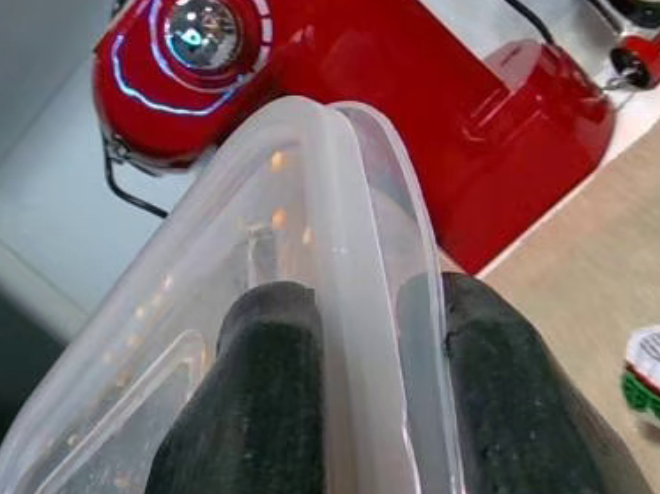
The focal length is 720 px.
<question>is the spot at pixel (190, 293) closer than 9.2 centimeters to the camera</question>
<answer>no</answer>
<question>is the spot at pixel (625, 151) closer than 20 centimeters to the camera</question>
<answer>no</answer>
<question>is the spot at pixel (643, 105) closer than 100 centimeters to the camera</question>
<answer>yes</answer>
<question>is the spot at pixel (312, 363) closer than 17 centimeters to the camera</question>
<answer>yes</answer>
